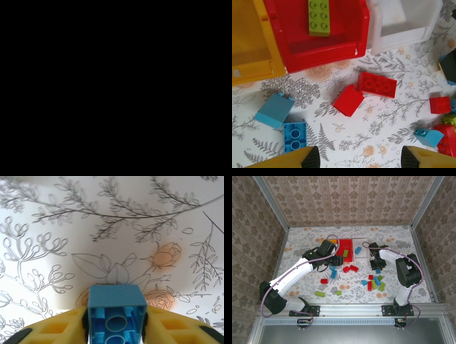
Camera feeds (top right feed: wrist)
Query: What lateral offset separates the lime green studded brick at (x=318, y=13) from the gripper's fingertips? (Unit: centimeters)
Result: 6.2 to the left
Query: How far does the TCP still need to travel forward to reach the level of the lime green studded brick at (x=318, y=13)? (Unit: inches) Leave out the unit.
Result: 8.5
